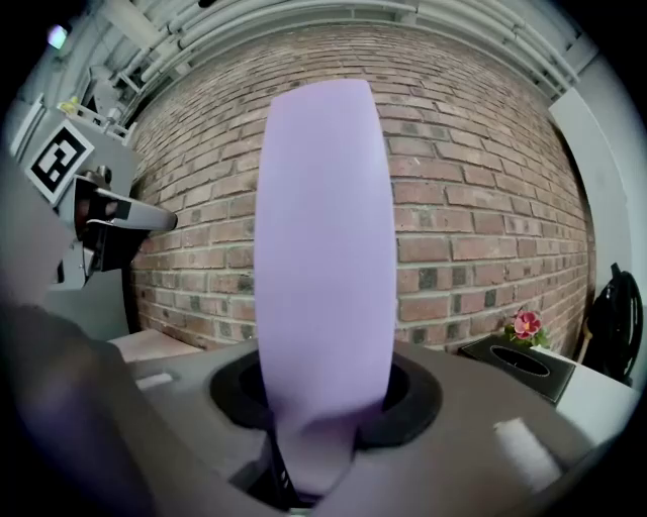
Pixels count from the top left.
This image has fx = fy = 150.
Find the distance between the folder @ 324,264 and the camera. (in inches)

around 2.4 inches

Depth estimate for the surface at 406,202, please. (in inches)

around 10.8 inches

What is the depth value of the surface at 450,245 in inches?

around 10.3 inches

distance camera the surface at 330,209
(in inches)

around 2.4 inches

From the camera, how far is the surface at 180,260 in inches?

around 13.5 inches

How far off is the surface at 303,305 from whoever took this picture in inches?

around 2.4 inches

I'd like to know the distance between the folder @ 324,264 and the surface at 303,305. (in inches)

around 0.7 inches

